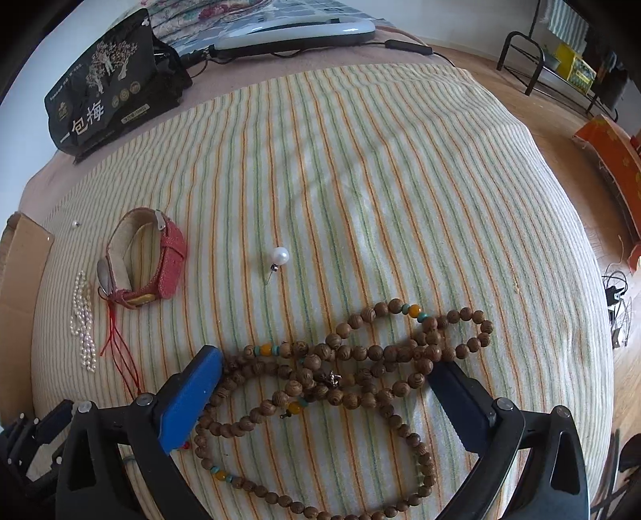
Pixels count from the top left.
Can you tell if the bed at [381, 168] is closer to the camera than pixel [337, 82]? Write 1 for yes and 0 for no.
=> 1
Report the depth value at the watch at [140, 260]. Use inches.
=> 5.0 in
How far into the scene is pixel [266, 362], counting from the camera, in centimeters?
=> 10.6 cm
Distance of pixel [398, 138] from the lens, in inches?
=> 5.5 in
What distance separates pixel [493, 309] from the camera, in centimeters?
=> 10.6 cm
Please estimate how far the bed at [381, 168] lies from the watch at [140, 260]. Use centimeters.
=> 16.2 cm
